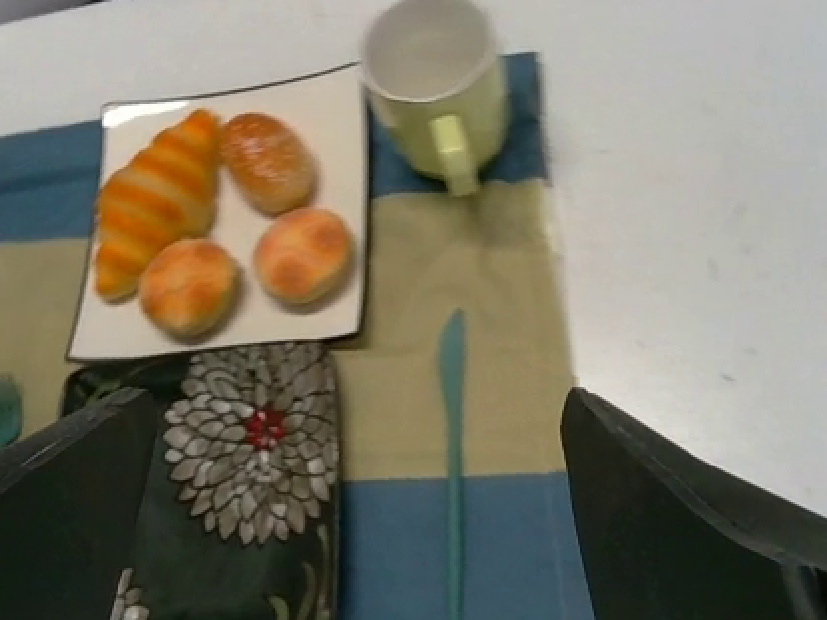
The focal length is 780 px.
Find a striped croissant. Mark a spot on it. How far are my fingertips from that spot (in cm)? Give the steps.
Where the fingertips would meet: pixel (356, 411), depth ≈ 14.9 cm
Striped croissant: pixel (156, 204), depth ≈ 53.1 cm
Ahead = object depth - fingertip depth = 53.1 - 14.9 = 38.2 cm
Right of the fingertips ≈ -15.2 cm
Down from the fingertips ≈ -9.9 cm
Total distance = √(ahead² + right² + down²) = √(38.2² + (-15.2)² + (-9.9)²) = 42.3 cm
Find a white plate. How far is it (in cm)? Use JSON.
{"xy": [319, 104], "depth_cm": 57.1}
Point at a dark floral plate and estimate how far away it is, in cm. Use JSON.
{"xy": [226, 591], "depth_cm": 46.2}
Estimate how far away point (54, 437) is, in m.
0.114
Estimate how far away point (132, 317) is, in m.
0.549
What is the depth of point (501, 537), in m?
0.445
